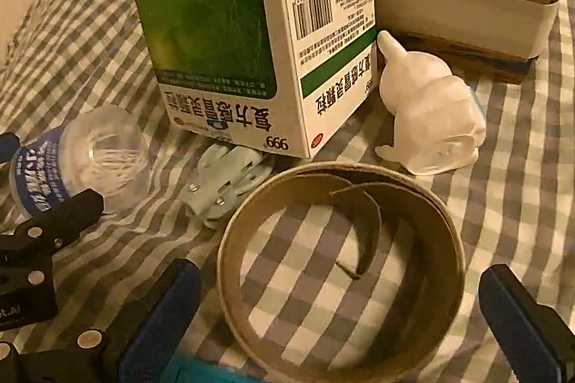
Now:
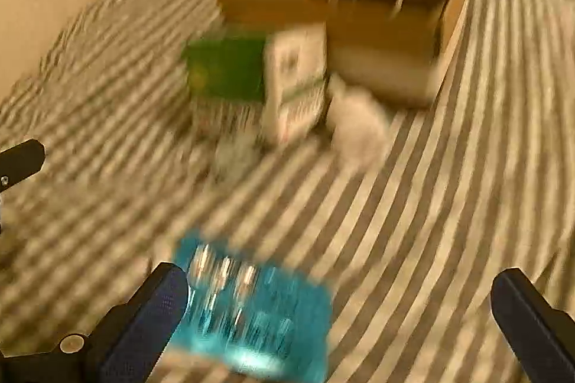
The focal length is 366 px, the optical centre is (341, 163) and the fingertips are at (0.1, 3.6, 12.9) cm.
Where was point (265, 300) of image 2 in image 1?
out of view
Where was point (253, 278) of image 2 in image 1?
out of view
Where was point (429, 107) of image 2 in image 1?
[527, 73]
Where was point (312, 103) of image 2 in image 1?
[357, 75]
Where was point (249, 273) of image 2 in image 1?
out of view
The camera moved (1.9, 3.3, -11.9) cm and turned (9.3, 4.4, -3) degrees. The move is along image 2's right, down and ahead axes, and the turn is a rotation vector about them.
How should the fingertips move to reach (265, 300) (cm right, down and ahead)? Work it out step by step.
In image 1: out of view, so can't triangulate
Estimated depth ~ 19.2 cm
Right of the camera ~ -4.2 cm
Down from the camera ~ 7.7 cm
Offset = (right, down, depth) - fingertips = (-4.2, 7.7, 19.2) - (0.1, 3.6, 12.9) = (-4.3, 4.1, 6.3) cm
Would the fingertips close on that exact spot? no
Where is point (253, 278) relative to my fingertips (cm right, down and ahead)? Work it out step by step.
In image 1: out of view, so can't triangulate
Estimated depth ~ 19.8 cm
Right of the camera ~ -5.0 cm
Down from the camera ~ 6.6 cm
Offset = (right, down, depth) - fingertips = (-5.0, 6.6, 19.8) - (0.1, 3.6, 12.9) = (-5.1, 3.0, 6.9) cm
Would the fingertips close on that exact spot? no
